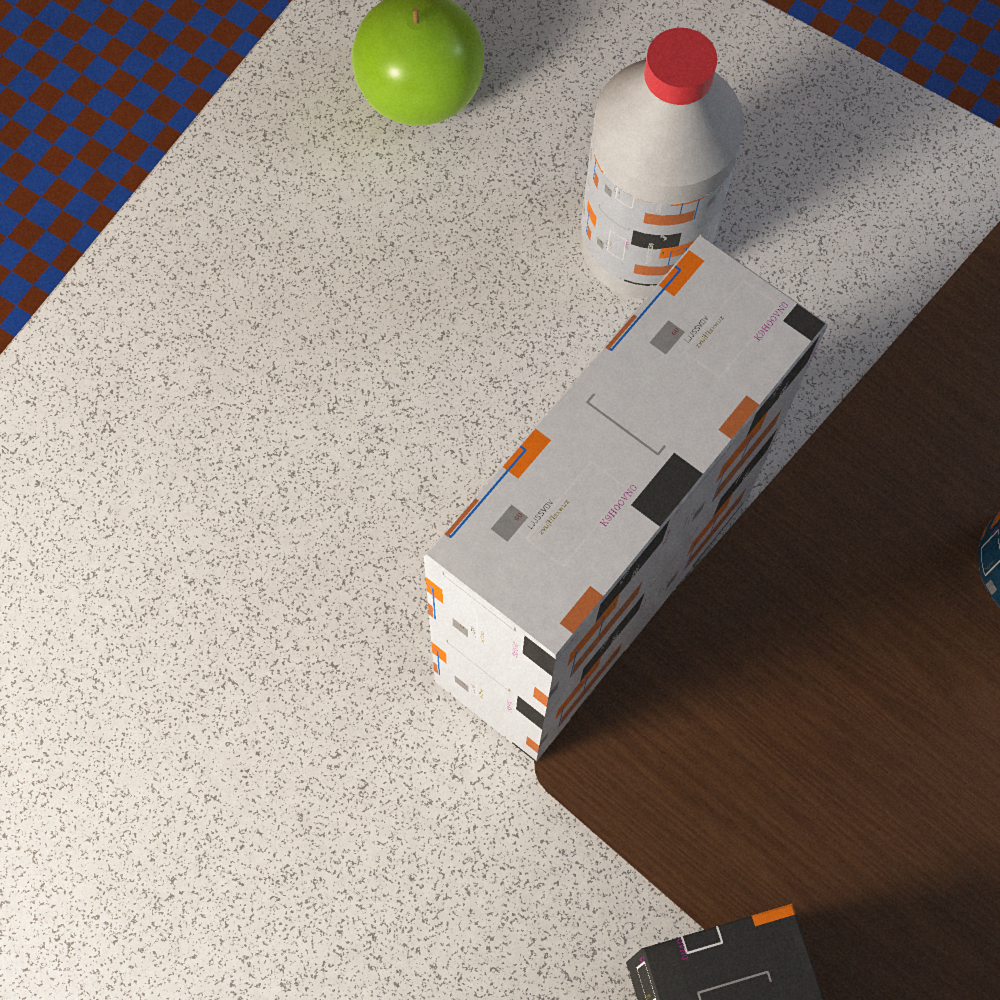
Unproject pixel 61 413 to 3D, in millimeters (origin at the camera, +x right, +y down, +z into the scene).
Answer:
(-216, -43, 832)

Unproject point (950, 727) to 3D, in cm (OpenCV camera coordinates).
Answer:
(21.0, 10.6, 78.5)

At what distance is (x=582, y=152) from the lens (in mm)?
886

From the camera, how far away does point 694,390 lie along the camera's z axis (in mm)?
626

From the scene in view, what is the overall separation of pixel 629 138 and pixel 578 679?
24.0 cm

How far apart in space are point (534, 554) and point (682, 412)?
0.078m

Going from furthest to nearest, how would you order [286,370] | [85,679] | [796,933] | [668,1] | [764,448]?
[668,1] > [286,370] > [85,679] > [764,448] > [796,933]

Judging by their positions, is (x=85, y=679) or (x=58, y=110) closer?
(x=85, y=679)

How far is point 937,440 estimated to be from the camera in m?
0.833

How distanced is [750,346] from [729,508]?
0.157 metres

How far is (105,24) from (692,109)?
122.5cm

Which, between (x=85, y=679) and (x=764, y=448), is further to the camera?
(x=85, y=679)

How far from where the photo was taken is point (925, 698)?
78.9cm

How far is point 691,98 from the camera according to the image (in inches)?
28.37

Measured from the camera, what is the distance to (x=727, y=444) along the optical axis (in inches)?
24.39

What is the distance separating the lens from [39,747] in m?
0.776

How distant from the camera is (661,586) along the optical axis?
0.743 metres
